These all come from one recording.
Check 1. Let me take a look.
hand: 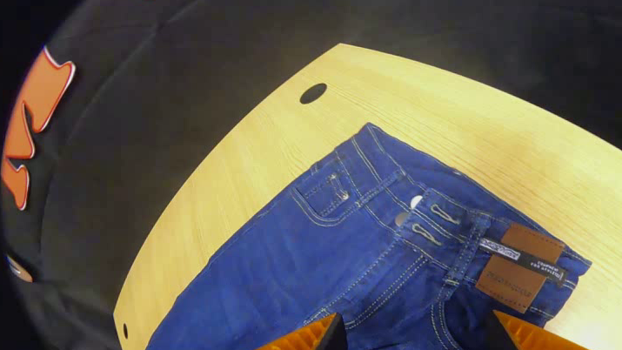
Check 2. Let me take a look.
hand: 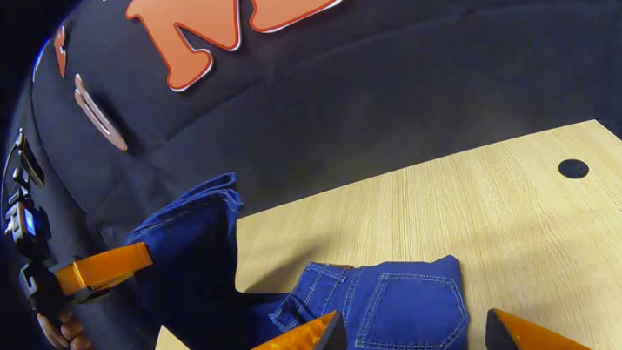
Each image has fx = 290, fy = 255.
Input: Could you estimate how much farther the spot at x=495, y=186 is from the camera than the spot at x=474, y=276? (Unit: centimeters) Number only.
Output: 10.3
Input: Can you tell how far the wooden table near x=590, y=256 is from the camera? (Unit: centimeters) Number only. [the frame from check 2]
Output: 18.8
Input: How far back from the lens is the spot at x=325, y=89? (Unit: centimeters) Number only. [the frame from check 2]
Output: 44.4
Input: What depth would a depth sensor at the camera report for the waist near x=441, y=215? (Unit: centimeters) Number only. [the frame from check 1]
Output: 19.4
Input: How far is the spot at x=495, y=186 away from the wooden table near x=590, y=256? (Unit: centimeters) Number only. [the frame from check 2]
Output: 21.2
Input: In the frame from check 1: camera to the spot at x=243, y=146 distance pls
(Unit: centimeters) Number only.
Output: 52.1
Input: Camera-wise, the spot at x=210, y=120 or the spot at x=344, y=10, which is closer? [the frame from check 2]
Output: spot at x=344, y=10
